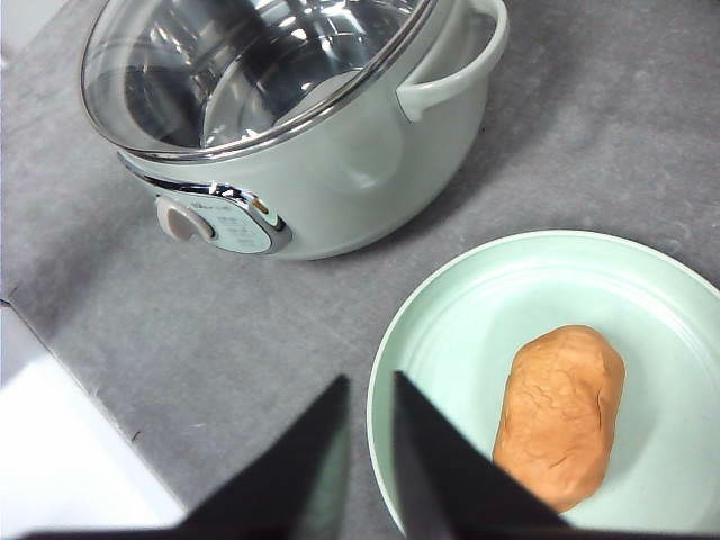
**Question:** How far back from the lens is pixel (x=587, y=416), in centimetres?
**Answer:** 22.2 cm

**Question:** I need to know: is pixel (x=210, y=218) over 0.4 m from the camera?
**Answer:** no

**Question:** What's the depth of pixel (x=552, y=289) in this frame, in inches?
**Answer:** 12.0 in

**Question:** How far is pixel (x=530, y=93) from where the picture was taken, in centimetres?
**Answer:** 37.5 cm

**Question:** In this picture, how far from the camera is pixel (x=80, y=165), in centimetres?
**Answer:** 52.0 cm

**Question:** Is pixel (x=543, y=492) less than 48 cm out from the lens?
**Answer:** yes

